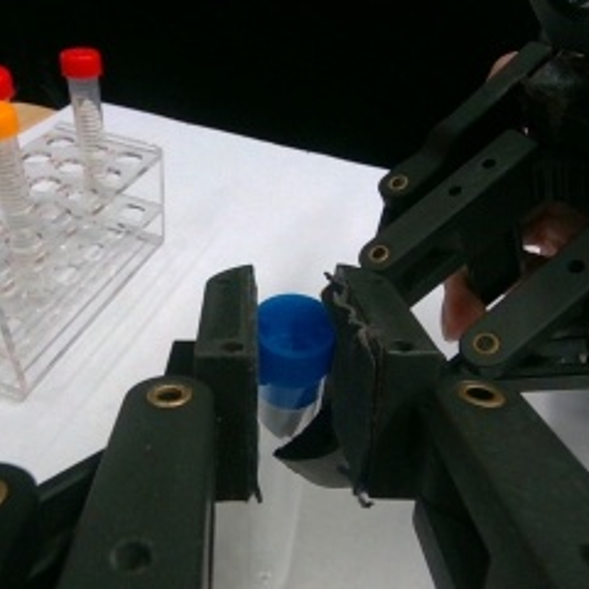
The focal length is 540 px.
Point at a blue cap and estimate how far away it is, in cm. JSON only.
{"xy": [295, 327], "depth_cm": 9.3}
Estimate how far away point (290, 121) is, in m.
1.040
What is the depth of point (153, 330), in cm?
31.4
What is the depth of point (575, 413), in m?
0.287
